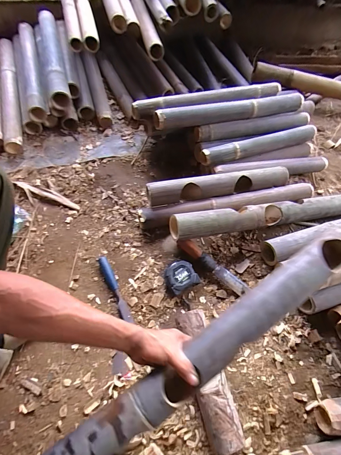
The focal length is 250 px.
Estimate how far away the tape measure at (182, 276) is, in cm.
70.0
